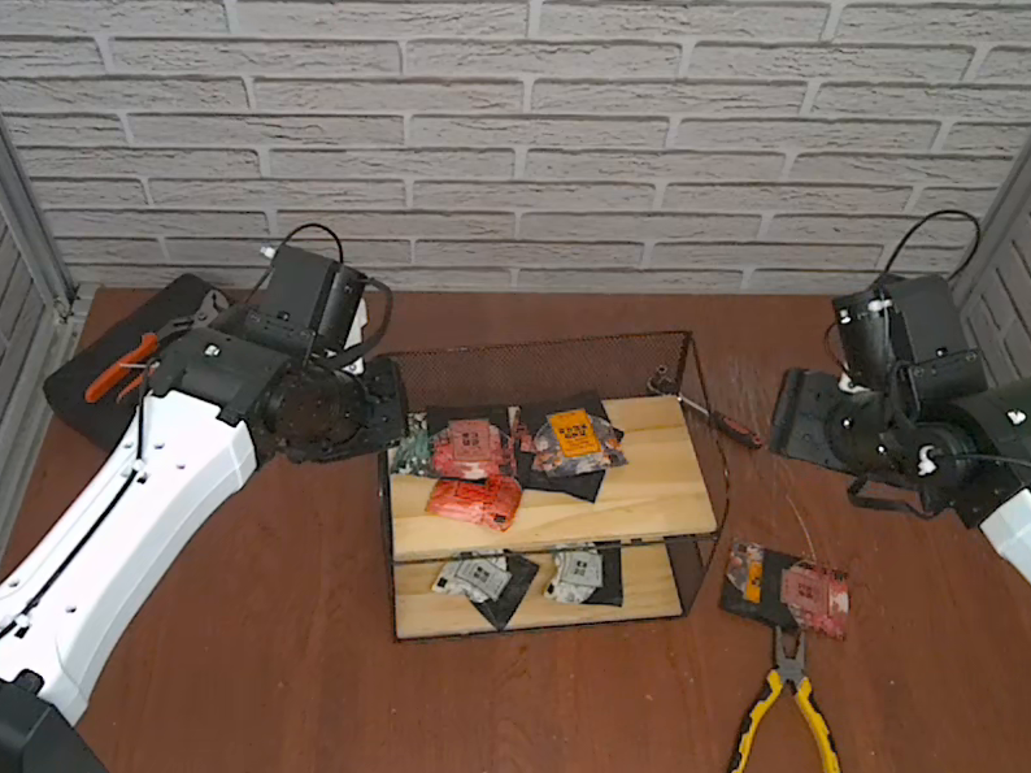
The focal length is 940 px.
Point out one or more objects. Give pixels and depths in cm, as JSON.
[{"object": "yellow black pliers", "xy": [788, 643], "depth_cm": 92.3}]
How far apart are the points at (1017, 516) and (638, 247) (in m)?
0.774
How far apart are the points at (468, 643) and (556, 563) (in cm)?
11.9
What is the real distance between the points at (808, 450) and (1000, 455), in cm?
19.5
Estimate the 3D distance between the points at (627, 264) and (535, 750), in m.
0.639
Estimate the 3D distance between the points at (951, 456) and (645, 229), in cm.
72.8
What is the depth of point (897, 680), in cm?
91.3
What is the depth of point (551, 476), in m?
0.841
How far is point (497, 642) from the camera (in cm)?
93.2
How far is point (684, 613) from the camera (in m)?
0.944
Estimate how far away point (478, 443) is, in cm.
86.8
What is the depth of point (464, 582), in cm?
93.4
